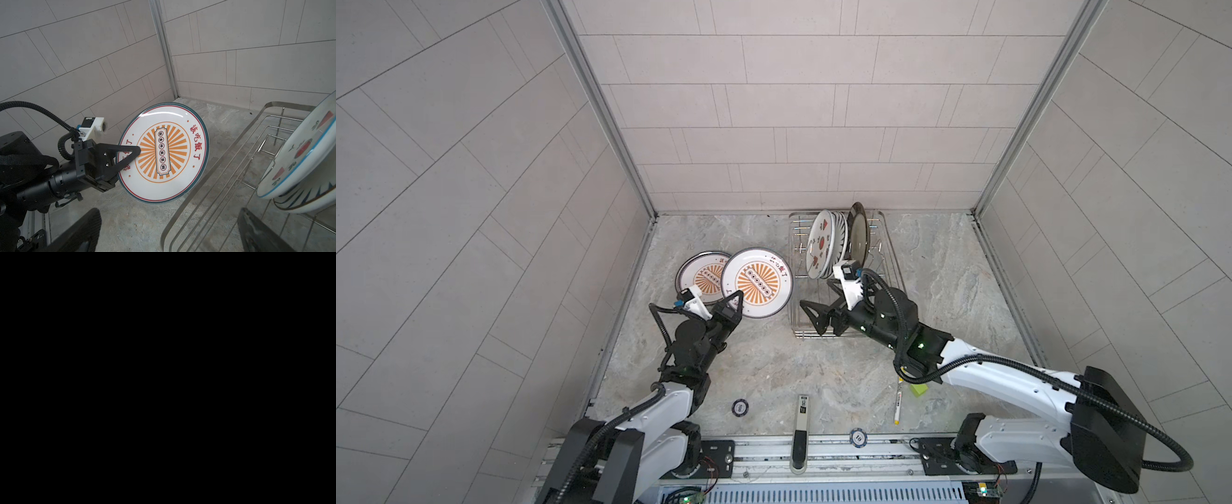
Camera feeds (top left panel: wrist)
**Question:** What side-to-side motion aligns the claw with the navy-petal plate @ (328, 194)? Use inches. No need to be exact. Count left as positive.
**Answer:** -7

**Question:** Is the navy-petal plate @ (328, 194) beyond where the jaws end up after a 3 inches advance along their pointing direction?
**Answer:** Nope.

